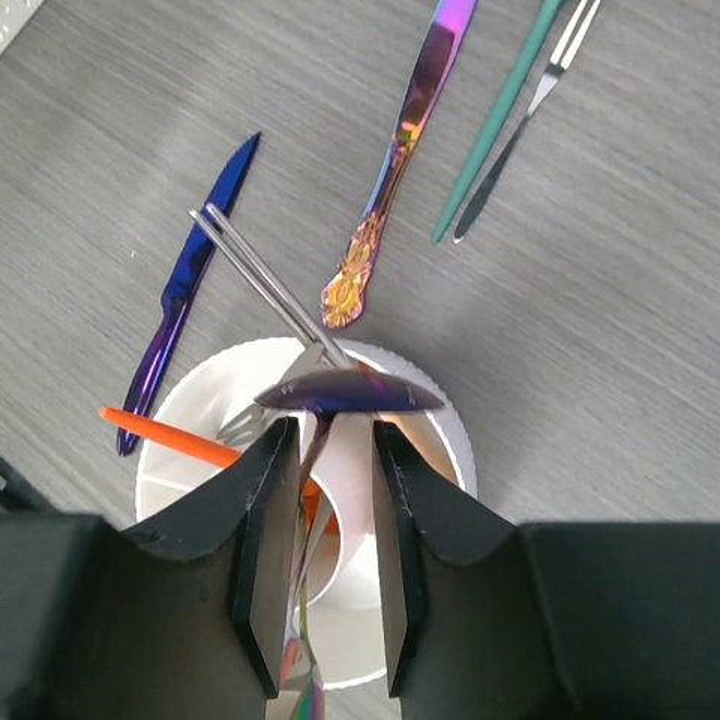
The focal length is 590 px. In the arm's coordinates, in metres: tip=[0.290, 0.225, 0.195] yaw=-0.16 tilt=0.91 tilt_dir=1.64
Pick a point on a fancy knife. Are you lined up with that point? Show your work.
Fancy knife: pixel (344, 296)
Spot straight below the gripper: (431, 392)
Offset right in the picture ≈ -0.048 m
Offset up in the picture ≈ 0.053 m
Picture right, in the arm's axes = (cos(yaw), sin(yaw)) = (cos(-0.16), sin(-0.16)) = (0.987, -0.159)
Picture up, in the arm's axes = (-sin(yaw), cos(yaw)) = (0.159, 0.987)
Move = offset right × picture right + offset up × picture up = -0.048 × (0.987, -0.159) + 0.053 × (0.159, 0.987) = (-0.039, 0.060) m
Goal = tip + move = (0.290, 0.225) + (-0.039, 0.060) = (0.251, 0.285) m
Length of the move = √((-0.039)² + 0.060²) = 0.072 m
Lined up (within 0.02 m)? 0.072 ≥ 0.02, so no
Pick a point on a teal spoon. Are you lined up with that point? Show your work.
Teal spoon: pixel (543, 29)
Spot straight below the gripper: (431, 392)
Offset right in the picture ≈ 0.057 m
Offset up in the picture ≈ 0.184 m
Picture right, in the arm's axes = (cos(yaw), sin(yaw)) = (cos(-0.16), sin(-0.16)) = (0.987, -0.159)
Picture up, in the arm's axes = (-sin(yaw), cos(yaw)) = (0.159, 0.987)
Move = offset right × picture right + offset up × picture up = 0.057 × (0.987, -0.159) + 0.184 × (0.159, 0.987) = (0.086, 0.173) m
Goal = tip + move = (0.290, 0.225) + (0.086, 0.173) = (0.376, 0.398) m
Length of the move = √(0.086² + 0.173²) = 0.193 m
Lined up (within 0.02 m)? 0.193 ≥ 0.02, so no
